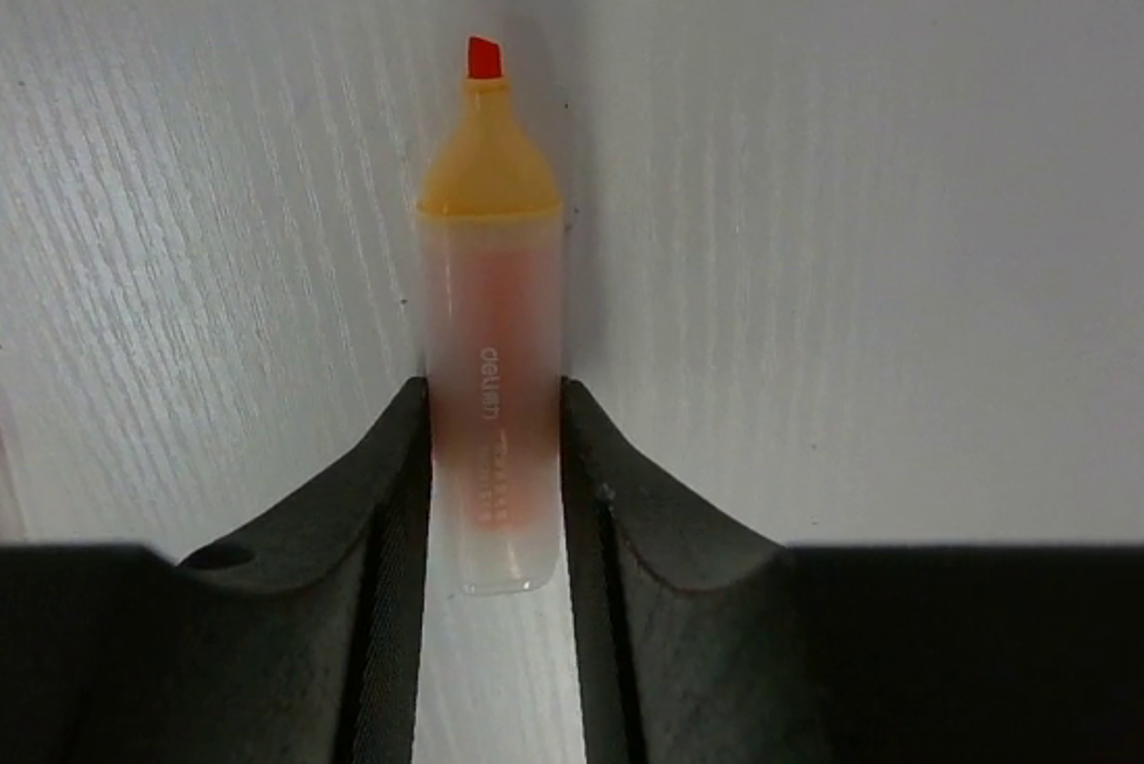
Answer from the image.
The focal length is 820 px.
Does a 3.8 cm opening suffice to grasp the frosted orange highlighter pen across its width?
Yes.

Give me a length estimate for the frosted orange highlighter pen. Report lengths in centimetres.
10.1 cm.

